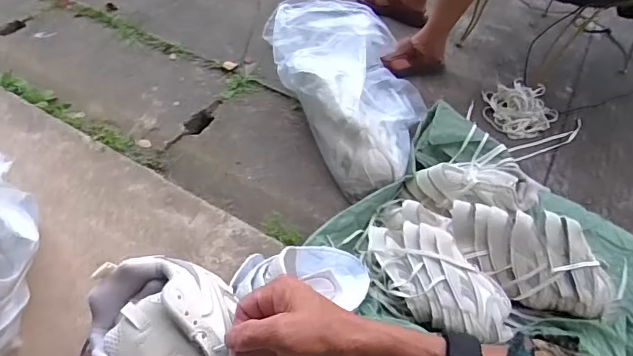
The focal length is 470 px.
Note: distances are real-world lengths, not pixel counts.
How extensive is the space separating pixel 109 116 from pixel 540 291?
3.414 ft

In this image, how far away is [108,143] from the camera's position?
1.09 metres

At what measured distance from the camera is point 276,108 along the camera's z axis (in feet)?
4.05

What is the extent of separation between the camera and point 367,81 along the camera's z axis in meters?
1.15

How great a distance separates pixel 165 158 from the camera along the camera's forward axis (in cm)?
109.3

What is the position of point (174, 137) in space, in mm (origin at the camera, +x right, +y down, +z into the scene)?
(-358, -101, 1146)

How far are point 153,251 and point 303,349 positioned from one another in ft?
2.17

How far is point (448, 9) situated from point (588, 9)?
29.3cm

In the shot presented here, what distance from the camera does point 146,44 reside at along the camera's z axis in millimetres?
1384

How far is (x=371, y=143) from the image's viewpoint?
39.98 inches

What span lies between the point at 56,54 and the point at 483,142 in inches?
47.46

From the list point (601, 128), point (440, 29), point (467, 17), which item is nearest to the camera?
point (601, 128)

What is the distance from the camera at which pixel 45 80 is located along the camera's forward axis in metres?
1.22

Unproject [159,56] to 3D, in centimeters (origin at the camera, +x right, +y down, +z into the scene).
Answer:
(-47.4, -36.5, 135.9)

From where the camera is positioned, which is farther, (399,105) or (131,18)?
(131,18)

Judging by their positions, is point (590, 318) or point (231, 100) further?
point (231, 100)

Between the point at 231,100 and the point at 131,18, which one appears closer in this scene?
the point at 231,100

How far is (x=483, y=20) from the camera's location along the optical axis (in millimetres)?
1409

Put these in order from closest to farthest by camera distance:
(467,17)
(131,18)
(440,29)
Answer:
1. (440,29)
2. (467,17)
3. (131,18)

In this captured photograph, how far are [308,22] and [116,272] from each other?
999 mm

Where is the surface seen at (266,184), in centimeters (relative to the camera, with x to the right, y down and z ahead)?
(-11.8, 1.5, 105.9)

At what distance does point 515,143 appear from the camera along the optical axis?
3.590 ft

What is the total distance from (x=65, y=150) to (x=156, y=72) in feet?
1.21
